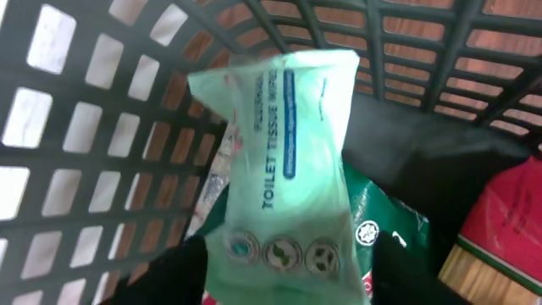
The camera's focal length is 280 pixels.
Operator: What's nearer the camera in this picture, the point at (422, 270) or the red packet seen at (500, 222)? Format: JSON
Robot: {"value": "point at (422, 270)"}
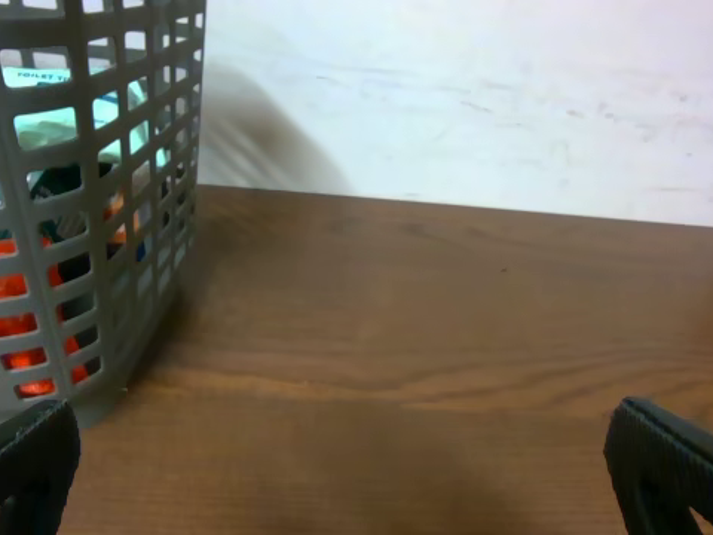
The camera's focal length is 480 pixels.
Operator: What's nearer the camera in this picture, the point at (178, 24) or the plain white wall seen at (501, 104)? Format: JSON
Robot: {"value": "point at (178, 24)"}
